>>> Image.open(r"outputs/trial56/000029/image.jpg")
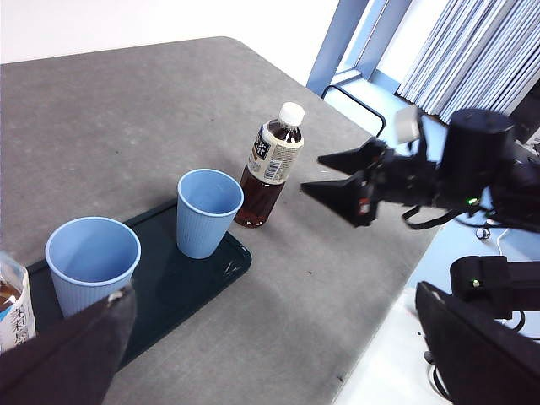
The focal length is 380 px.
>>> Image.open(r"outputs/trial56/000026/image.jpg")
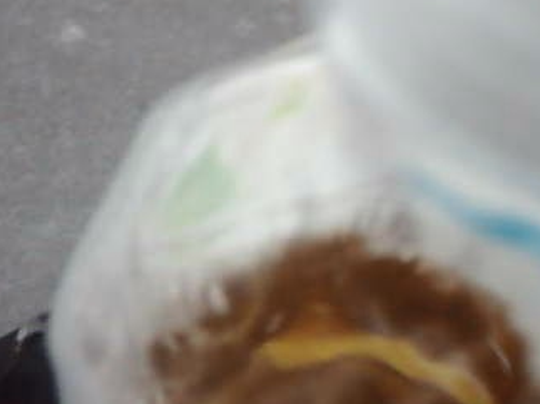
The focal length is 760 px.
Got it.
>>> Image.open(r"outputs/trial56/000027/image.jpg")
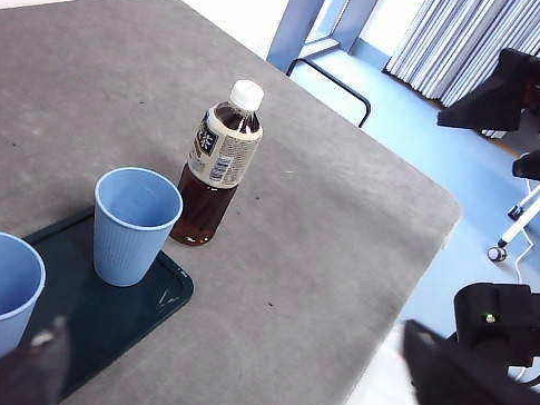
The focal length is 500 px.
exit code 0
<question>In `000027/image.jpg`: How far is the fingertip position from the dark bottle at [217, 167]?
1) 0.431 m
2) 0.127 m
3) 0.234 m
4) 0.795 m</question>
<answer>1) 0.431 m</answer>
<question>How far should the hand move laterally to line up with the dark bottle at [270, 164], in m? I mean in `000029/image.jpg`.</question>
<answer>left 0.010 m</answer>
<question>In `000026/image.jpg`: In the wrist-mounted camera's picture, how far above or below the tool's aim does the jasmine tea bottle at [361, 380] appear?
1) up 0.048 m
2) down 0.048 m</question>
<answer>2) down 0.048 m</answer>
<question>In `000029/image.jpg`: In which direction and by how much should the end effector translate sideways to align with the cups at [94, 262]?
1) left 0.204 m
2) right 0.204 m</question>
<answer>1) left 0.204 m</answer>
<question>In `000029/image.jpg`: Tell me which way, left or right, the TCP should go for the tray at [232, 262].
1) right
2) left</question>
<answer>2) left</answer>
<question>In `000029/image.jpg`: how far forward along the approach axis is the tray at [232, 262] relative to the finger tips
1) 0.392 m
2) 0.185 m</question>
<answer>1) 0.392 m</answer>
